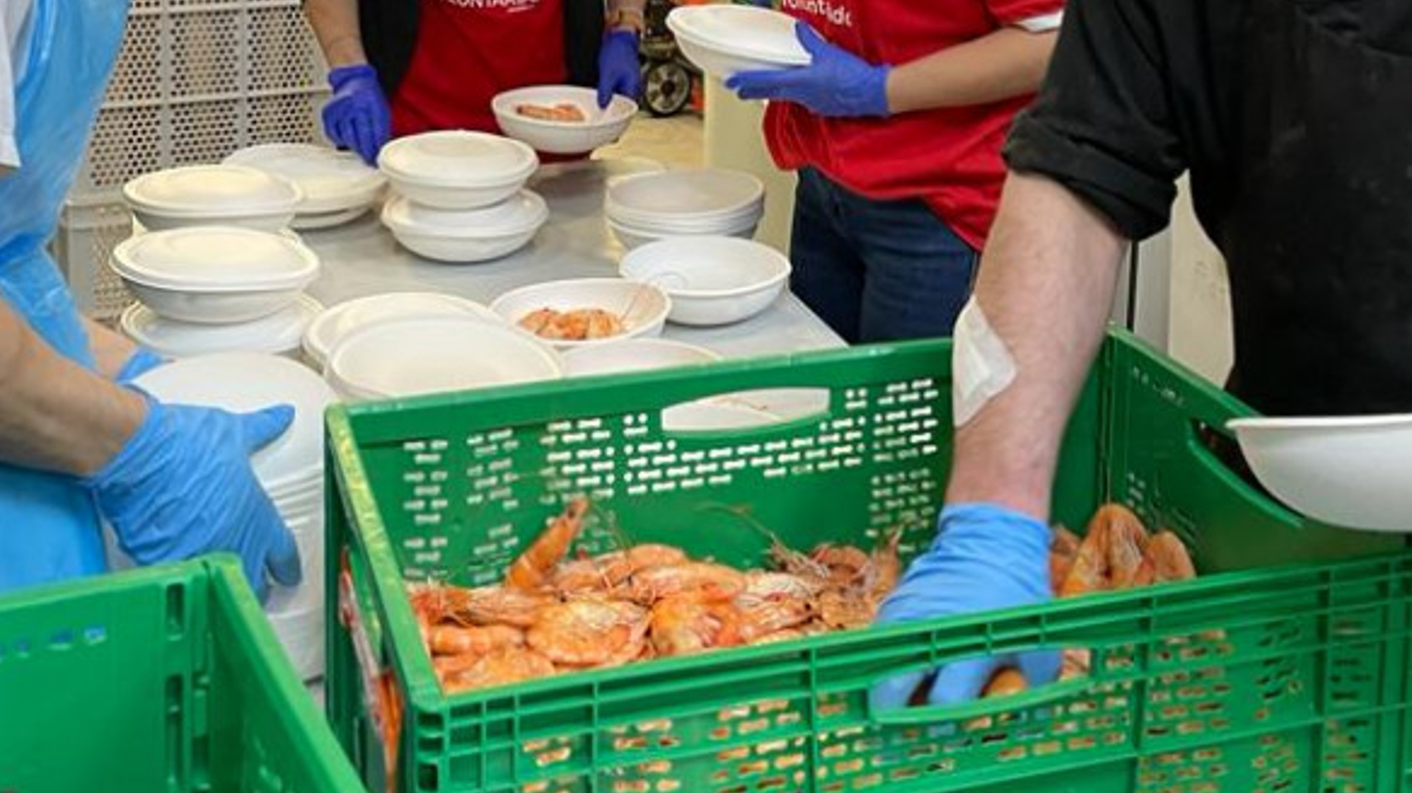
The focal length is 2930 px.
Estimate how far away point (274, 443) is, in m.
2.201
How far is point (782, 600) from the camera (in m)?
1.994
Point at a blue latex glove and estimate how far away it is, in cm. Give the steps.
Position in the image: (199, 491)
Edge pixels: (119, 453), (293, 537)
Apparent size = sqrt((293 - 119)^2 + (537 - 453)^2) = 193 px
Actual size: about 13.3 cm
Distance = focal length * actual size / apparent size = 2930 * 13.3 / 193 = 201.9 cm
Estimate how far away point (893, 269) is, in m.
2.964
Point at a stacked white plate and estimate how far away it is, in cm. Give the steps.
Position in the image: (274, 472)
Edge pixels: (238, 354), (322, 670)
Apparent size = sqrt((322 - 238)^2 + (670 - 354)^2) = 327 px
Actual size: about 24.9 cm
Distance = focal length * actual size / apparent size = 2930 * 24.9 / 327 = 223.1 cm
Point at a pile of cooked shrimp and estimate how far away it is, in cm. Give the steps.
Position in the image: (714, 600)
Edge pixels: (424, 629), (1185, 557)
Apparent size = sqrt((1185 - 424)^2 + (629 - 557)^2) = 764 px
Actual size: about 51.5 cm
Distance = focal length * actual size / apparent size = 2930 * 51.5 / 764 = 197.5 cm
